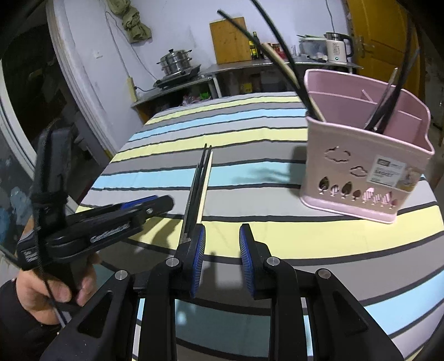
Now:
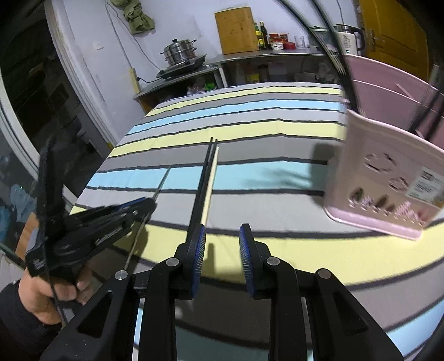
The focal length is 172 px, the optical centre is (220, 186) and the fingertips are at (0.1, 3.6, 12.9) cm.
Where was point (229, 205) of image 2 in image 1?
[221, 198]
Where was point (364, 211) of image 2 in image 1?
[333, 197]
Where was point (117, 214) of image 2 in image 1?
[125, 211]
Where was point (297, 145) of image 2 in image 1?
[279, 148]
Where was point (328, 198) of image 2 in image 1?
[303, 189]
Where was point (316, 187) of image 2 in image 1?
[294, 181]
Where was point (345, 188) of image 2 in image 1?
[314, 179]
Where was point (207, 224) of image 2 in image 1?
[203, 214]
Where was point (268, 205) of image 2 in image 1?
[253, 196]
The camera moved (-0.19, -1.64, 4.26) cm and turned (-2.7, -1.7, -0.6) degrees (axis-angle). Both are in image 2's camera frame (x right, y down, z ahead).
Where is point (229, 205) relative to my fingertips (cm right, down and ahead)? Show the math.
In image 1: (221, 198)
Lens distortion: small
Without the rotation = (221, 198) rotated by (2.7, 1.7, 0.6) degrees = (226, 190)
Disparity in y = 190 − 205 = -15 px
Pixels from centre = 190 − 186 = 4 px
Depth = (focal length × move down − pixels from centre × move ahead) ÷ disparity = (172 × (-1.64) − 4 × 4.26) ÷ (-15) = (-282.08 − 17.04) ÷ (-15) = -299.12 ÷ (-15) = 19.9 cm
Right of the camera = (x − centre x) × depth ÷ focal length = (229 − 220) × 19.9 ÷ 172 = 1.0 cm
Down from the camera = (y − centre y) × depth ÷ focal length = (205 − 186) × 19.9 ÷ 172 = 2.2 cm
From the fingertips = (right, down, depth) − fingertips = (1.0, 2.2, 19.9) − (0.1, 3.6, 12.9) = (0.9, -1.4, 7.0) cm
Between the fingers? no
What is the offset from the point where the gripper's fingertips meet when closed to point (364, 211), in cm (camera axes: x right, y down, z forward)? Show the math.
In image 1: (333, 197)
Lens distortion: too large to triangulate
Depth ≈ 11.5 cm
Right of the camera ≈ 13.3 cm
Down from the camera ≈ 2.3 cm
From the fingertips = (right, down, depth) − fingertips = (13.3, 2.3, 11.5) − (0.1, 3.6, 12.9) = (13.2, -1.3, -1.4) cm
Between the fingers? no
